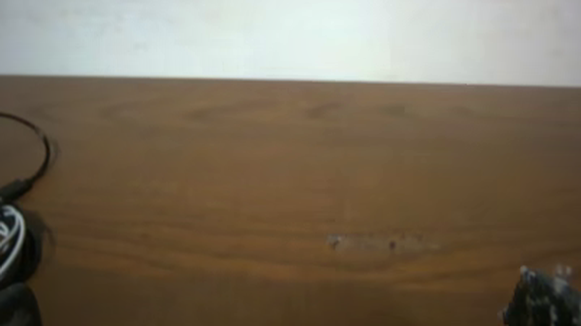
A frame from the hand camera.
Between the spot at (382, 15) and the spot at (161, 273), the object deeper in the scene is the spot at (382, 15).
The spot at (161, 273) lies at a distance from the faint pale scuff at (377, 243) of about sixteen centimetres.
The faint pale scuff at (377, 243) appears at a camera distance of thirty-five centimetres.
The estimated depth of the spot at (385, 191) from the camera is forty-one centimetres.
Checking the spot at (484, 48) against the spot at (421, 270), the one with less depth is the spot at (421, 270).
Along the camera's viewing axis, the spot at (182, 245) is thirty-five centimetres out.
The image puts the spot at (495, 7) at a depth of fifty-five centimetres.
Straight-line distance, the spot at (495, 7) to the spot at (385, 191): twenty-nine centimetres.
